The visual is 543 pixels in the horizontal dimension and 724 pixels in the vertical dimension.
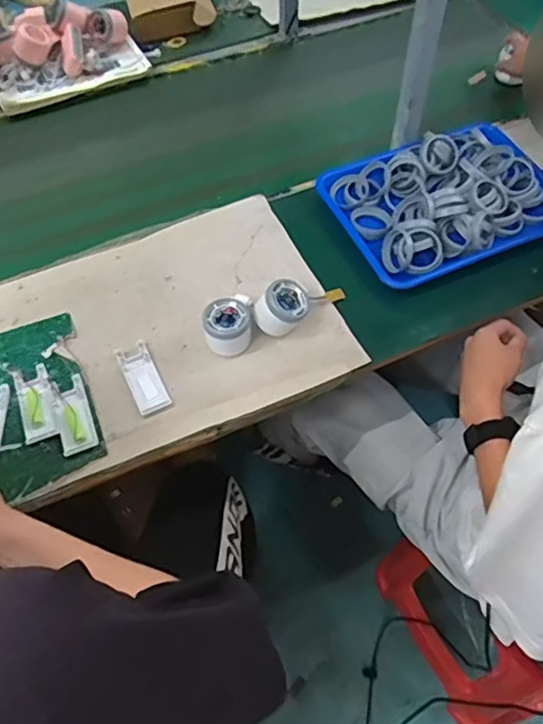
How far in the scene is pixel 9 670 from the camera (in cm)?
26.4

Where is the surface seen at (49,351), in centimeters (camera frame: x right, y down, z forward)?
(-29.0, -1.3, 76.6)

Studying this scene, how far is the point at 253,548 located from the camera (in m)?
1.39

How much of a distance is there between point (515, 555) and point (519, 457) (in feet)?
0.35

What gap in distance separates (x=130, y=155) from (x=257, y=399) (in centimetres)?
60.6

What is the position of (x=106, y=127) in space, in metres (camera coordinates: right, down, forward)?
(-0.317, -0.451, 1.117)

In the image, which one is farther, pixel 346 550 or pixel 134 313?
pixel 346 550

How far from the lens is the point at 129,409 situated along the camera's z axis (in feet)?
2.36

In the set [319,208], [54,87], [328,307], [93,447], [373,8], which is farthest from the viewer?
[373,8]

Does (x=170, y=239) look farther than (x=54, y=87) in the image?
No

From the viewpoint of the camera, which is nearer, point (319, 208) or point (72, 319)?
point (72, 319)

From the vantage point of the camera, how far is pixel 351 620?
1.31 m

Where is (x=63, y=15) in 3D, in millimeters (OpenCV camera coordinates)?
(-421, -704, 1176)

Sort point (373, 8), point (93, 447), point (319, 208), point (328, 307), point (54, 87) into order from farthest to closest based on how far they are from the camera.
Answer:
point (373, 8) > point (54, 87) > point (319, 208) > point (328, 307) > point (93, 447)

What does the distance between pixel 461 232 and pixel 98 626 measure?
0.73m

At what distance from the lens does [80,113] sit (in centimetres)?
111.1

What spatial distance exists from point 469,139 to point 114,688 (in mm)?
935

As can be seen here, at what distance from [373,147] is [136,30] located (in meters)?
0.61

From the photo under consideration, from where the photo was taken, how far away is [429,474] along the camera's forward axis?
813 millimetres

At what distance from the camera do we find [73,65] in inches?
45.13

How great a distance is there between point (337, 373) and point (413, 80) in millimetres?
484

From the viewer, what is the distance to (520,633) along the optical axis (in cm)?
55.9

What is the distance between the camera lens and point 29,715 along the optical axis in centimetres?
26.0
